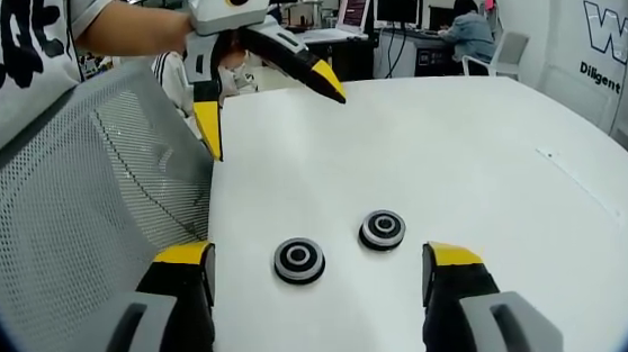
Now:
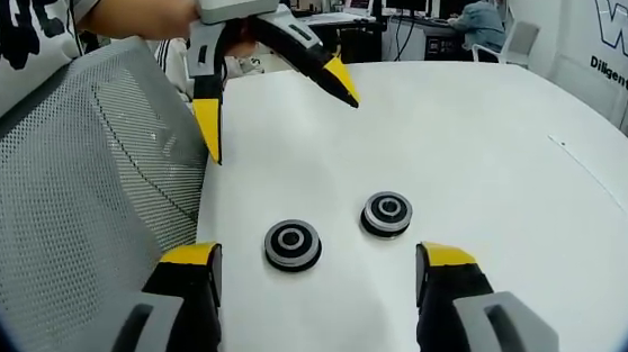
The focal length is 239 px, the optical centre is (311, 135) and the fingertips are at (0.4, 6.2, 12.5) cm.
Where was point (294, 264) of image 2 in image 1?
[301, 278]
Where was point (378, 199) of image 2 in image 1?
[374, 217]
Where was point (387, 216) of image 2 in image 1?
[383, 232]
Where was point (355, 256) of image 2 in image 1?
[354, 269]
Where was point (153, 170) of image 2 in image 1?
[154, 185]
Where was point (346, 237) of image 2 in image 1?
[345, 252]
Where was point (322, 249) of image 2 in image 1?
[325, 263]
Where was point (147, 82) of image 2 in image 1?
[147, 101]
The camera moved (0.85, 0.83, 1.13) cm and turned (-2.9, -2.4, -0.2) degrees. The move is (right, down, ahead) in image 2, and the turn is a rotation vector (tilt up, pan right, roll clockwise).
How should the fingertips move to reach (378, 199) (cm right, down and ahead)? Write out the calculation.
In image 1: (374, 217)
Lens distortion: small
Corrected for the turn = (374, 217) rotated by (2.9, 2.4, 0.2) degrees = (383, 205)
Shift in y = 205 − 199 = 6 px, too small to triangulate
Estimated depth ≈ 20.0 cm
Right of the camera ≈ 5.9 cm
Down from the camera ≈ 5.7 cm
Offset = (right, down, depth) − fingertips = (5.9, 5.7, 20.0) − (0.4, 6.2, 12.5) = (5.5, -0.5, 7.5) cm
Would closing now pinch that exact spot? no
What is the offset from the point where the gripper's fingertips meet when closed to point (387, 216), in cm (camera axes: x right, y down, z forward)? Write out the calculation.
In image 1: (383, 232)
Lens distortion: small
Corrected for the turn = (383, 232) rotated by (2.9, 2.4, 0.2) degrees = (392, 220)
Shift in x = 392 − 387 = 5 px, too small to triangulate
Estimated depth ≈ 18.2 cm
Right of the camera ≈ 6.2 cm
Down from the camera ≈ 6.7 cm
Offset = (right, down, depth) − fingertips = (6.2, 6.7, 18.2) − (0.4, 6.2, 12.5) = (5.8, 0.5, 5.7) cm
Would closing now pinch that exact spot? no
